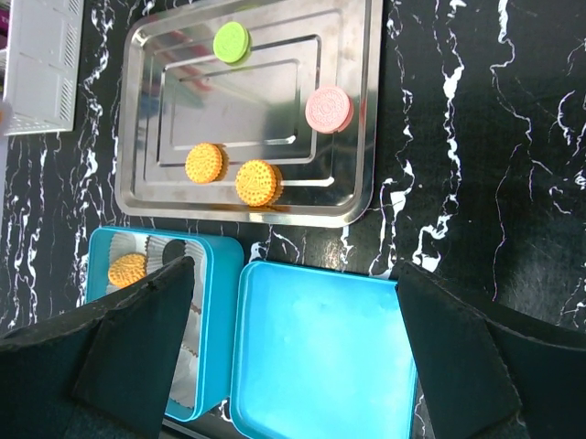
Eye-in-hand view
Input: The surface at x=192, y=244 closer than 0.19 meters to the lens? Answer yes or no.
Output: No
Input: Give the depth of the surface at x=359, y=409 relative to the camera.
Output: About 0.330 meters
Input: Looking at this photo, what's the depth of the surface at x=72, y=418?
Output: About 0.072 meters
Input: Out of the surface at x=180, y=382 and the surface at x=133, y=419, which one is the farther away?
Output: The surface at x=180, y=382
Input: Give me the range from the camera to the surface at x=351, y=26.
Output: About 0.346 meters
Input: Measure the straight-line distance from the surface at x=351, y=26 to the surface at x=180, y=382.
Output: About 0.414 meters
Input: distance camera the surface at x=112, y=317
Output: About 0.088 meters
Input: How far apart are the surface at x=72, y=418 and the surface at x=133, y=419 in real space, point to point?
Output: About 0.028 meters
